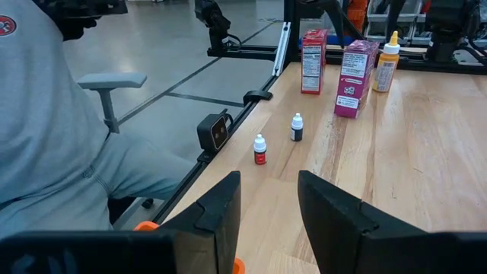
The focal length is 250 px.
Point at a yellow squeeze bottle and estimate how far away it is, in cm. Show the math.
Location: (389, 55)
Edges: (378, 91), (397, 32)
Span in pixels = √((397 - 378)² + (91 - 32)²) = 62 px
Actual span ≈ 11.9 cm
Distance = focal length · actual span / span in pixels = 250 · 11.9 / 62 = 48.0 cm
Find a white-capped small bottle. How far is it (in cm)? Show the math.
Location: (297, 125)
Edges: (296, 113), (296, 141)
Span in pixels = 141 - 113 = 28 px
Actual span ≈ 4.6 cm
Distance = focal length · actual span / span in pixels = 250 · 4.6 / 28 = 41.1 cm
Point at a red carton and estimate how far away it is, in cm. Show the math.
Location: (313, 62)
Edges: (310, 93), (315, 30)
Span in pixels = √((315 - 310)² + (93 - 30)²) = 63 px
Actual span ≈ 12.7 cm
Distance = focal length · actual span / span in pixels = 250 · 12.7 / 63 = 50.4 cm
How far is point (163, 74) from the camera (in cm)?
302.1
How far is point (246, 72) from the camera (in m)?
2.911
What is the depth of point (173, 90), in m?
2.649
